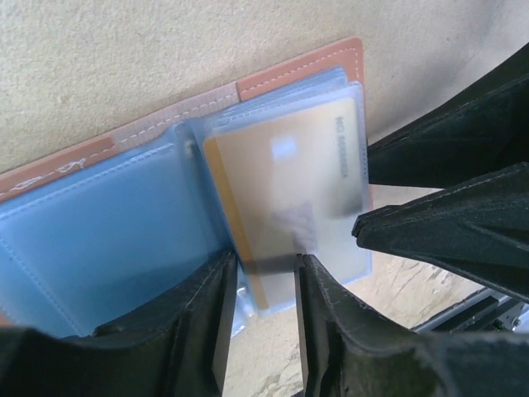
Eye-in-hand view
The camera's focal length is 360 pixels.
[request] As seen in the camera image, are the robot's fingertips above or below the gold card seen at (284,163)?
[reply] below
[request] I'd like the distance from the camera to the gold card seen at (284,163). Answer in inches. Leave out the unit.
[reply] 5.4
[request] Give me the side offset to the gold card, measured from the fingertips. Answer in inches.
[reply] right by 0.3
